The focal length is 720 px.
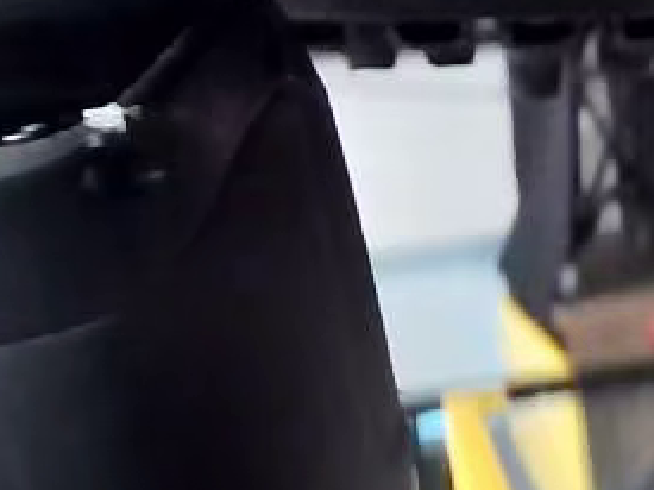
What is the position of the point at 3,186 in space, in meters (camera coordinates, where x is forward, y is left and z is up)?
(0.048, 0.020, 0.004)

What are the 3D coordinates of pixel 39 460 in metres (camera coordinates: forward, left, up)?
(0.055, 0.019, -0.014)

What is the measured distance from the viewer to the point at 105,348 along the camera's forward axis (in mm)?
53

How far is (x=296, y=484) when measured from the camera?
0.068 metres

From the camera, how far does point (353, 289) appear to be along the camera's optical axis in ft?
0.236

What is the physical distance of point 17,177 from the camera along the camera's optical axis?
0.048 m

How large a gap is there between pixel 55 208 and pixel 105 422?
0.016 meters

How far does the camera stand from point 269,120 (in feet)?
0.210

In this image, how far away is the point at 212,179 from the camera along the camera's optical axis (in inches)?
2.25

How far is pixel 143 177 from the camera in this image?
0.171 feet

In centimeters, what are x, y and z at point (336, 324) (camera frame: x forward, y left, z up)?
(6.9, -0.1, -0.7)

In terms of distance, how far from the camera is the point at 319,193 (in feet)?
0.222

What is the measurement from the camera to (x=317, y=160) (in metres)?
0.068
